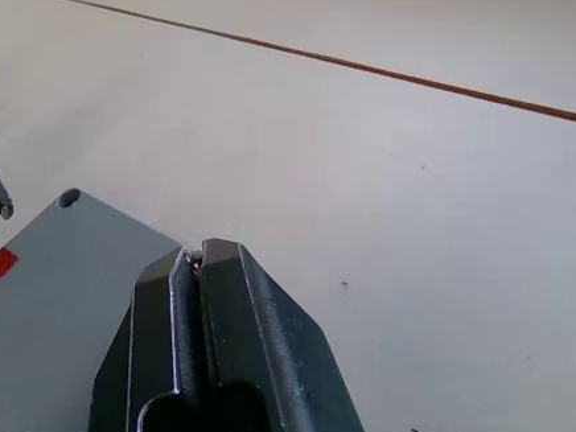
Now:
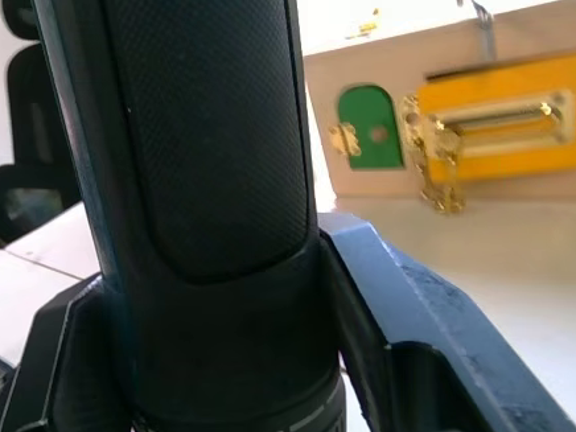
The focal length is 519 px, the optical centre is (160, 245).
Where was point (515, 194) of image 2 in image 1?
out of view
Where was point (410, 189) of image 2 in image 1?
out of view
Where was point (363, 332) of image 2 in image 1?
on the gripper
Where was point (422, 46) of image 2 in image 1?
out of view
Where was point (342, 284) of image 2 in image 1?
on the gripper
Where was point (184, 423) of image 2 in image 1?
moved
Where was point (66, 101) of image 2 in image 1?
out of view
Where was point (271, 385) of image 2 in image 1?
moved
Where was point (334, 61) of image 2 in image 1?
out of view
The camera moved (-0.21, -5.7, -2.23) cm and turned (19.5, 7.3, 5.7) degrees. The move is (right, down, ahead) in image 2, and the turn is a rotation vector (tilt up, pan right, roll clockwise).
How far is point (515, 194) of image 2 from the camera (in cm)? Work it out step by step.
Match in image 1: out of view, so can't triangulate
Estimated depth ≈ 35.0 cm
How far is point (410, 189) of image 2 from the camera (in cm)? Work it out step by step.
Match in image 1: out of view, so can't triangulate
Estimated depth ≈ 39.2 cm
